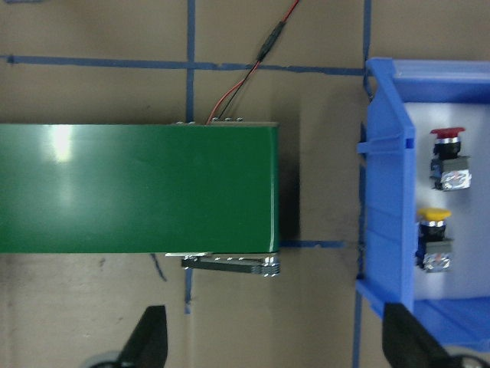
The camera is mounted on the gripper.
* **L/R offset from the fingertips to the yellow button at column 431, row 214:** 22.6 centimeters right
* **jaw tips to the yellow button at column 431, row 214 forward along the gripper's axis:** 30.1 centimeters
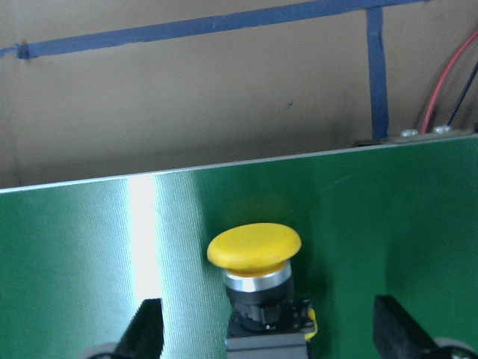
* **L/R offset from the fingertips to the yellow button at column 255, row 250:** 0.6 centimeters left
